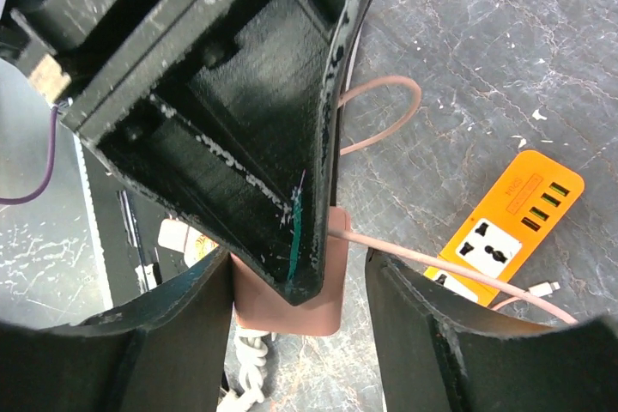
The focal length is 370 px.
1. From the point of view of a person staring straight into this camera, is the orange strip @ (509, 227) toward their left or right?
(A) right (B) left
(B)
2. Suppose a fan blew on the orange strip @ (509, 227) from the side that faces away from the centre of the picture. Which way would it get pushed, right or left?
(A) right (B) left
(B)
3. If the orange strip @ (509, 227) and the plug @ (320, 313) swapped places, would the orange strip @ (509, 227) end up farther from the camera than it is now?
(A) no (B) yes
(A)
